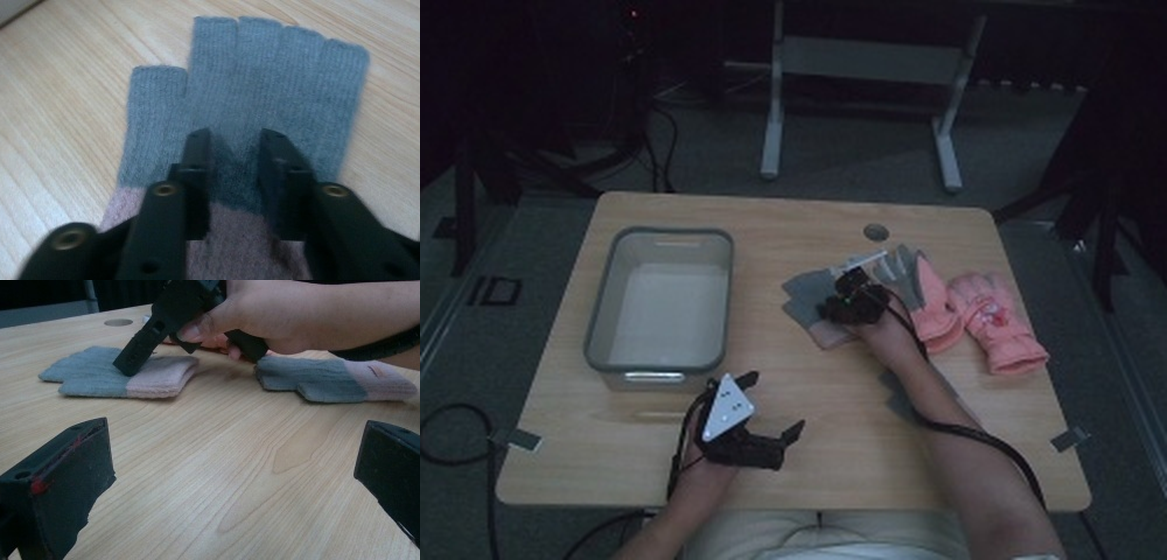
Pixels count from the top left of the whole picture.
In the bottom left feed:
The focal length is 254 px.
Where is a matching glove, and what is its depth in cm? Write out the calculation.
Position in the image: (324, 379)
Opposite edges: (256, 375), (416, 386)
Size in the image = √((416 - 256)² + (386 - 375)²) = 160 px
Actual size ≈ 16.4 cm
Depth = focal length · actual size / size in the image = 254 · 16.4 / 160 = 26.0 cm
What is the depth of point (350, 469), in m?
0.18
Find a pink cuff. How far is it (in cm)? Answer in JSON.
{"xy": [160, 377], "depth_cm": 24.7}
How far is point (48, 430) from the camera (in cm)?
20.3
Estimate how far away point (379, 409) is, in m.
0.25
